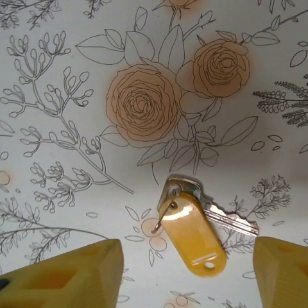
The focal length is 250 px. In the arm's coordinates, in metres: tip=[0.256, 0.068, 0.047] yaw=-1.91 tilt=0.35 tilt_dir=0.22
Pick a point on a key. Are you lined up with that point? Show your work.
Key: pixel (194, 239)
Where the gripper would land: (199, 215)
Offset right in the picture ≈ -0.003 m
Offset up in the picture ≈ -0.014 m
Picture right, in the arm's axes = (cos(yaw), sin(yaw)) = (cos(-1.91), sin(-1.91)) = (-0.333, -0.943)
Picture up, in the arm's axes = (-sin(yaw), cos(yaw)) = (0.943, -0.333)
Move = offset right × picture right + offset up × picture up = -0.003 × (-0.333, -0.943) + (-0.014) × (0.943, -0.333) = (-0.012, 0.007) m
New position = tip + move = (0.256, 0.068) + (-0.012, 0.007) = (0.244, 0.075) m
Distance to move = √((-0.012)² + 0.007²) = 0.014 m
Lined up (within 0.02 m)? 0.014 < 0.02, so yes
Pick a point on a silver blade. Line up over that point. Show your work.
Silver blade: pixel (233, 222)
Where the gripper would land: (199, 215)
Offset right in the picture ≈ 0.017 m
Offset up in the picture ≈ -0.004 m
Picture right, in the arm's axes = (cos(yaw), sin(yaw)) = (cos(-1.91), sin(-1.91)) = (-0.333, -0.943)
Picture up, in the arm's axes = (-sin(yaw), cos(yaw)) = (0.943, -0.333)
Move = offset right × picture right + offset up × picture up = 0.017 × (-0.333, -0.943) + (-0.004) × (0.943, -0.333) = (-0.009, -0.015) m
New position = tip + move = (0.256, 0.068) + (-0.009, -0.015) = (0.247, 0.053) m
Distance to move = √((-0.009)² + (-0.015)²) = 0.017 m
Already lined up (within 0.02 m)? 0.017 < 0.02, so yes
